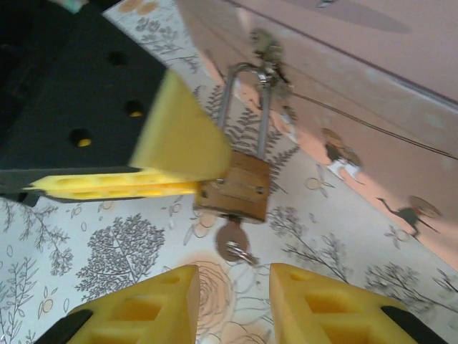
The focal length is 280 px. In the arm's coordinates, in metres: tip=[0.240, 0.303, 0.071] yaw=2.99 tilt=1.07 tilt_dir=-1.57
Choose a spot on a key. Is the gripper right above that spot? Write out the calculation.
Key: pixel (231, 241)
Spot straight below the gripper: (265, 306)
Offset right in the picture ≈ -0.002 m
Offset up in the picture ≈ 0.016 m
Picture right, in the arm's axes = (cos(yaw), sin(yaw)) = (cos(2.99), sin(2.99)) = (-0.989, 0.151)
Picture up, in the arm's axes = (-sin(yaw), cos(yaw)) = (-0.151, -0.989)
Move = offset right × picture right + offset up × picture up = -0.002 × (-0.989, 0.151) + 0.016 × (-0.151, -0.989) = (0.000, -0.016) m
Target = tip + move = (0.240, 0.303) + (0.000, -0.016) = (0.240, 0.287) m
Distance to move = √(0.000² + (-0.016)²) = 0.016 m
Lined up (within 0.02 m)? 0.016 < 0.02, so yes
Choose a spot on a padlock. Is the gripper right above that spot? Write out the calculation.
Padlock: pixel (234, 188)
Spot straight below the gripper: (265, 306)
Offset right in the picture ≈ 0.002 m
Offset up in the picture ≈ 0.033 m
Picture right, in the arm's axes = (cos(yaw), sin(yaw)) = (cos(2.99), sin(2.99)) = (-0.989, 0.151)
Picture up, in the arm's axes = (-sin(yaw), cos(yaw)) = (-0.151, -0.989)
Move = offset right × picture right + offset up × picture up = 0.002 × (-0.989, 0.151) + 0.033 × (-0.151, -0.989) = (-0.007, -0.032) m
Target = tip + move = (0.240, 0.303) + (-0.007, -0.032) = (0.233, 0.271) m
Distance to move = √((-0.007)² + (-0.032)²) = 0.033 m
Lined up (within 0.02 m)? 0.033 ≥ 0.02, so no
